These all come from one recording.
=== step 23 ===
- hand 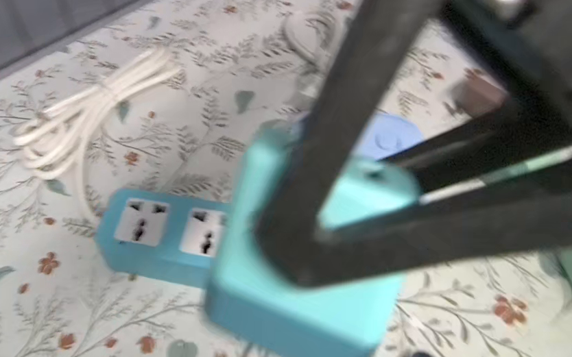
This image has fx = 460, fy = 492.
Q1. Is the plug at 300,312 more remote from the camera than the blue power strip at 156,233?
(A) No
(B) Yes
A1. (A) No

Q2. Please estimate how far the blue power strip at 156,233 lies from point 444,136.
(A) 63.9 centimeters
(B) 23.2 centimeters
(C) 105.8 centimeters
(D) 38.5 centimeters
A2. (B) 23.2 centimeters

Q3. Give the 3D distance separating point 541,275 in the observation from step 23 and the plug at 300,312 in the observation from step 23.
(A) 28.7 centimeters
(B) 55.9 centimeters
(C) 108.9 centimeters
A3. (A) 28.7 centimeters

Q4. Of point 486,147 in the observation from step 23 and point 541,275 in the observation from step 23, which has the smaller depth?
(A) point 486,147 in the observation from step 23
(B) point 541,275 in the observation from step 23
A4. (A) point 486,147 in the observation from step 23

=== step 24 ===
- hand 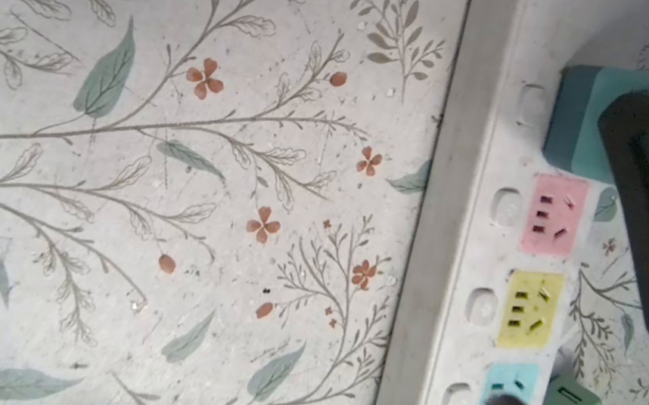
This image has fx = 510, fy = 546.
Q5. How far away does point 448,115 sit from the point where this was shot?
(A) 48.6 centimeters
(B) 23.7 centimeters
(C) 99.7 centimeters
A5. (B) 23.7 centimeters

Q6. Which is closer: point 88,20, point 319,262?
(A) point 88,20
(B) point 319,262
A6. (A) point 88,20

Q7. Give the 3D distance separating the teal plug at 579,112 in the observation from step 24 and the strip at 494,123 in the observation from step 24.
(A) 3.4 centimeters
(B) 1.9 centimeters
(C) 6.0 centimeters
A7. (A) 3.4 centimeters

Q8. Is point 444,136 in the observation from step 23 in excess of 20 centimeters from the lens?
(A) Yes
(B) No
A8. (B) No

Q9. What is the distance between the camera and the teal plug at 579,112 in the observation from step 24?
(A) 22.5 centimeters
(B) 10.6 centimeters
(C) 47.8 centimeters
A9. (A) 22.5 centimeters

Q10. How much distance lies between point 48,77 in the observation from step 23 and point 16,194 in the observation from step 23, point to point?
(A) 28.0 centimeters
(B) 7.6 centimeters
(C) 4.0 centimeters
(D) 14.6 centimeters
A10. (D) 14.6 centimeters

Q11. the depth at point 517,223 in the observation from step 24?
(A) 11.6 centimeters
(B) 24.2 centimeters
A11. (B) 24.2 centimeters

